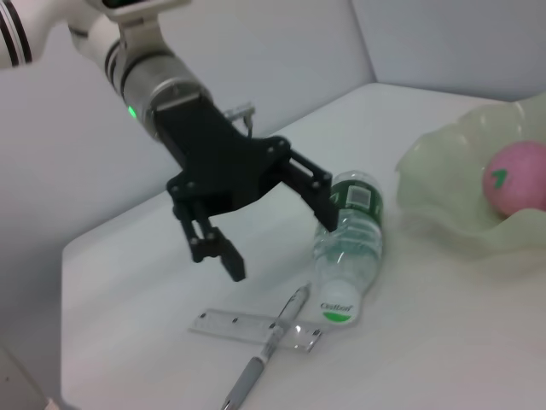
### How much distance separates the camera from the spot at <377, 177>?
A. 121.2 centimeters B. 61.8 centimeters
B. 61.8 centimeters

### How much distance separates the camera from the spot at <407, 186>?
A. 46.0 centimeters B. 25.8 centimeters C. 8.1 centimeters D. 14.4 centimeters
A. 46.0 centimeters

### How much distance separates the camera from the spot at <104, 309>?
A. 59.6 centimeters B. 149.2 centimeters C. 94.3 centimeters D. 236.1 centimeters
A. 59.6 centimeters

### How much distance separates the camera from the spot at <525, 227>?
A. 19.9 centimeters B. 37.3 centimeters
B. 37.3 centimeters

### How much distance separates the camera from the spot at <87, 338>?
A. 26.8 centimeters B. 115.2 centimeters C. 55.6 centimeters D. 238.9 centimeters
C. 55.6 centimeters

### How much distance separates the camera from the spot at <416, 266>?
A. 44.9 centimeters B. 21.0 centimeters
A. 44.9 centimeters

